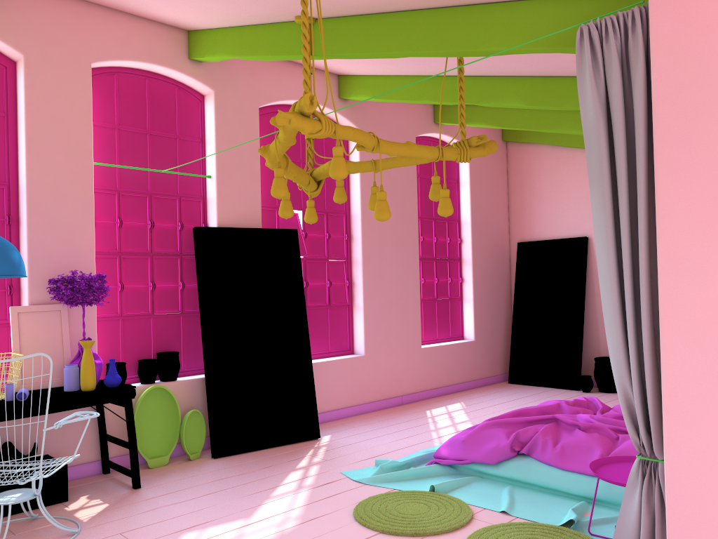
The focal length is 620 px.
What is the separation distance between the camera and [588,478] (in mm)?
4389

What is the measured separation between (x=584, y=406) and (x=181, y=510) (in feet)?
11.8

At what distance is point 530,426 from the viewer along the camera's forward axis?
16.2ft

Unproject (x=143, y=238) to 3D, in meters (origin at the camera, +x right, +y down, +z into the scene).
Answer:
(-2.07, -0.37, 5.98)

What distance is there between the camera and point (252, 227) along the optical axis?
21.7 feet

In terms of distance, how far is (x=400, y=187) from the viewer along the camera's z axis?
27.1 ft

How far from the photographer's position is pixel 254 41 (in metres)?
5.33

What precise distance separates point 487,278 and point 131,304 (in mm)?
5576

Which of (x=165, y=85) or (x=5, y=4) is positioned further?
(x=165, y=85)

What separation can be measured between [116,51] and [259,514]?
13.7ft

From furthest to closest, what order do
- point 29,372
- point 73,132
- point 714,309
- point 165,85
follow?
point 165,85 > point 73,132 > point 29,372 > point 714,309

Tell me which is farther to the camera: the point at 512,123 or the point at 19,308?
the point at 512,123

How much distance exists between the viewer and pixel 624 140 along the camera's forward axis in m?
2.80

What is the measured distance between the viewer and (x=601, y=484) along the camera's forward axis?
4.31 meters

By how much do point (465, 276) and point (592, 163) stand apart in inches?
256

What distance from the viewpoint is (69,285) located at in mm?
4964

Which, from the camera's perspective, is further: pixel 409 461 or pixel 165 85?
pixel 165 85

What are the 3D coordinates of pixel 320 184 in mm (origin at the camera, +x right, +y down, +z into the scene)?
(-299, -705, 4783)

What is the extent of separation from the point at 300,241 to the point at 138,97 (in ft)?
7.66

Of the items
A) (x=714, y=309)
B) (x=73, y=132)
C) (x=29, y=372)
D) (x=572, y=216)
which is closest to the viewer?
(x=714, y=309)

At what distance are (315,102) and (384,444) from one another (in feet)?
13.1

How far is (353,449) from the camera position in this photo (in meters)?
5.98

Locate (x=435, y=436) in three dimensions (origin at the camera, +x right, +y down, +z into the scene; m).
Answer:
(0.79, 1.64, 6.41)
